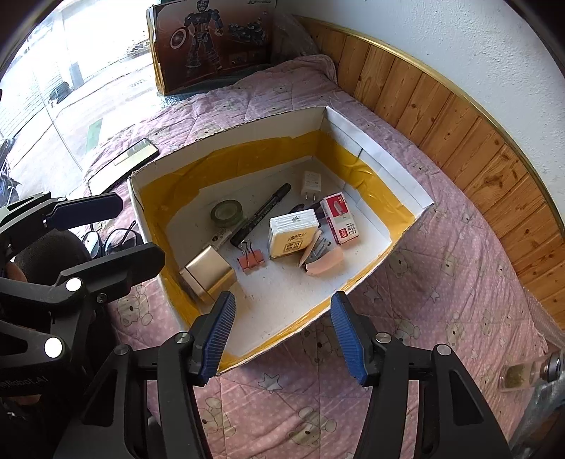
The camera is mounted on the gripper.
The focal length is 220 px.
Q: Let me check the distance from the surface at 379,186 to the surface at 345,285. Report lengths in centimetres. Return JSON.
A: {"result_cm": 15.3}
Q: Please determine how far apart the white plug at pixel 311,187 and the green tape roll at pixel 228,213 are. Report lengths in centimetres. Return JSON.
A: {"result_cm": 13.5}
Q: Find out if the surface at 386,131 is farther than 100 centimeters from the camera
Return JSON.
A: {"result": false}
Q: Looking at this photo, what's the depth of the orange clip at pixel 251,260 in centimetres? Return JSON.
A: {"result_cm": 28.5}
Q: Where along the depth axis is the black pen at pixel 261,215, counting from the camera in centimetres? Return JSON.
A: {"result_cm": 31.2}
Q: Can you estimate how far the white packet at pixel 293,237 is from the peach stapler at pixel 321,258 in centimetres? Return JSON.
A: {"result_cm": 5.6}
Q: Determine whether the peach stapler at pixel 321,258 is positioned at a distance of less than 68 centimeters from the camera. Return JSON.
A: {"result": true}
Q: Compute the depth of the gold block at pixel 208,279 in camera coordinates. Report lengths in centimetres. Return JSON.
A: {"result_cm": 22.8}
